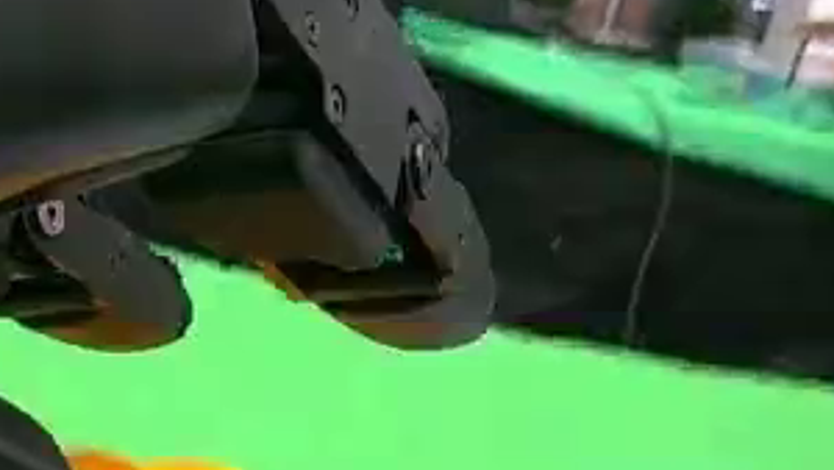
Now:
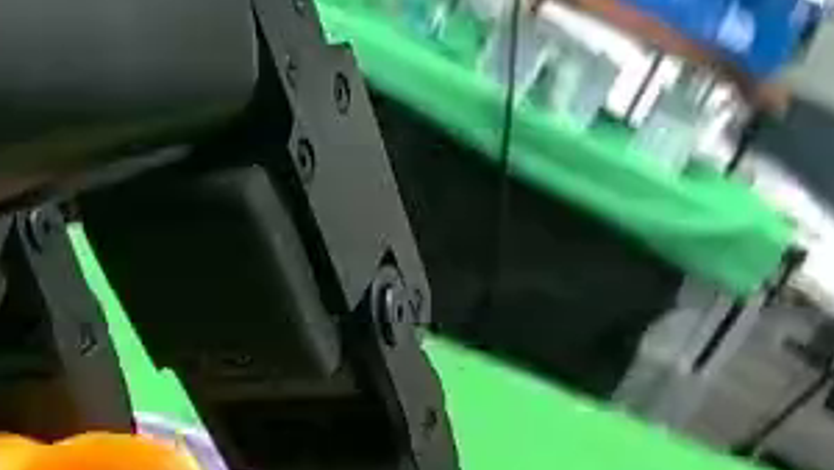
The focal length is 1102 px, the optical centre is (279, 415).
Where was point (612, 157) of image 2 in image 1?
out of view
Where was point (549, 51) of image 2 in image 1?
out of view
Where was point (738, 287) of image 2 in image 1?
out of view
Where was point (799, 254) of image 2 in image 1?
out of view
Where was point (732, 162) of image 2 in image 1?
out of view
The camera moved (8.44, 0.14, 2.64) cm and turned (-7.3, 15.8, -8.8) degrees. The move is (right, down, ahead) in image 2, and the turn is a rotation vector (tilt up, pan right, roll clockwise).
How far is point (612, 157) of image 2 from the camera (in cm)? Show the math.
Match in image 1: out of view, so can't triangulate
Estimated depth: about 85.6 cm
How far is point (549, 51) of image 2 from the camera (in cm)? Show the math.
Match in image 1: out of view, so can't triangulate
Estimated depth: about 85.8 cm
